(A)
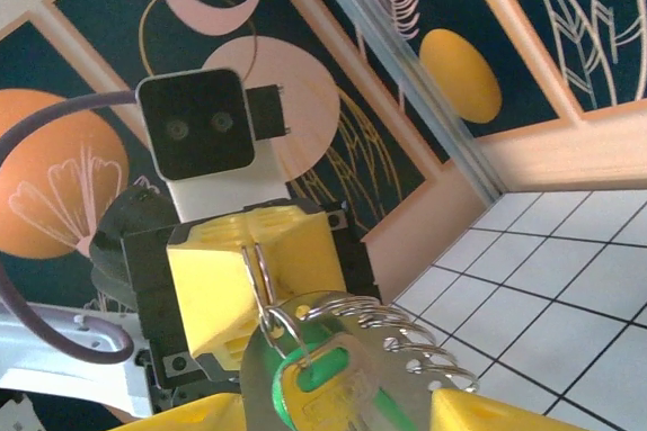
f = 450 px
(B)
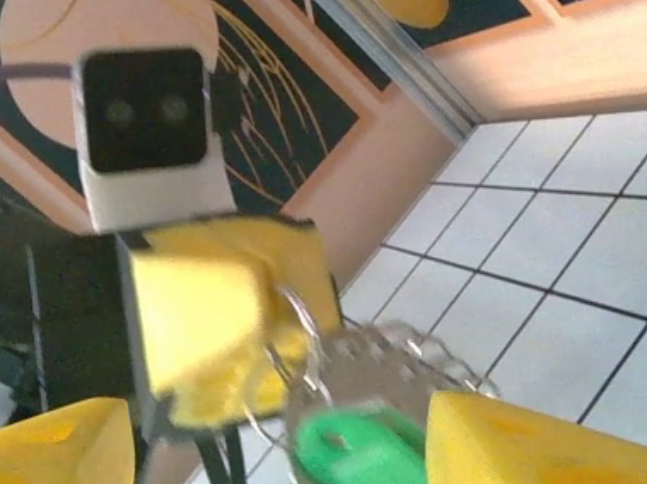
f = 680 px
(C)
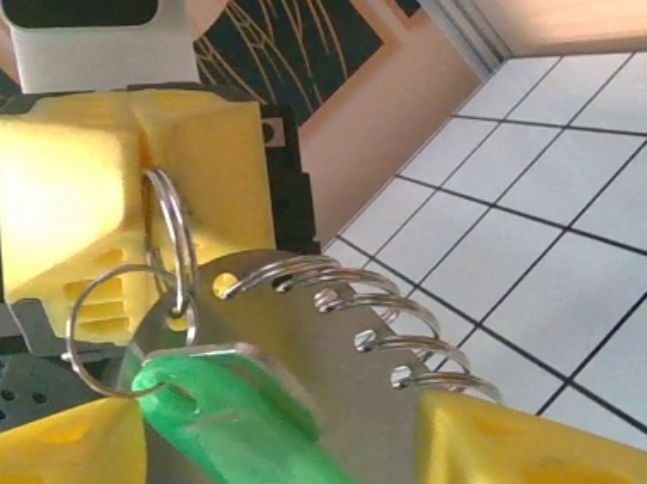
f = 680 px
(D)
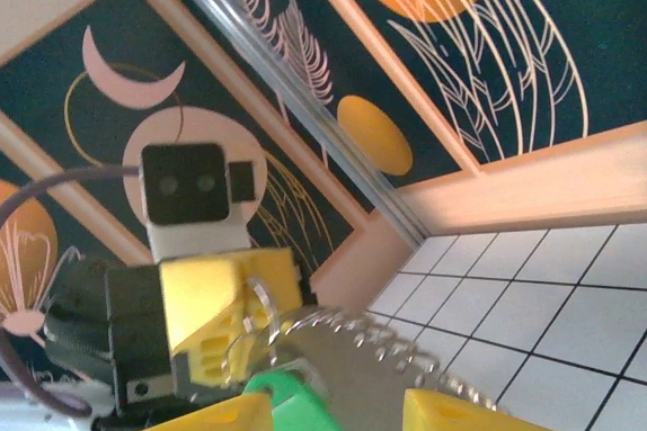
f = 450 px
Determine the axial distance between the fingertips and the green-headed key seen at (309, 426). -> Approximately 35 millimeters.
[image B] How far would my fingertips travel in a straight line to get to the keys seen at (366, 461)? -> Around 46 millimeters to the keys seen at (366, 461).
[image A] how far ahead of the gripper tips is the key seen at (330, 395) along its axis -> About 12 millimeters along the axis.
